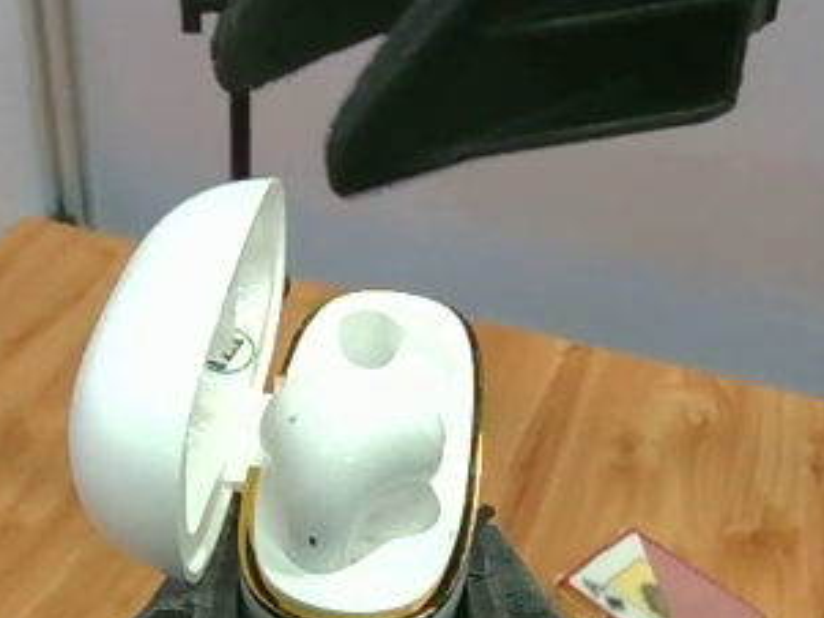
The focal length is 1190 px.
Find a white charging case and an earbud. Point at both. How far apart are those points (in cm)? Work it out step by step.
White charging case: pixel (173, 384), depth ≈ 10.5 cm
Earbud: pixel (351, 430), depth ≈ 10.8 cm
Difference across the image ≈ 1.6 cm
Depth difference = 10.8 − 10.5 = 0.3 cm
Distance = √(difference across the image² + depth difference²) = √(1.6² + 0.3²) = 1.6 cm
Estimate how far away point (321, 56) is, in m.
0.252
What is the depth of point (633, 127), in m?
0.228
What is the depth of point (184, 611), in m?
0.110
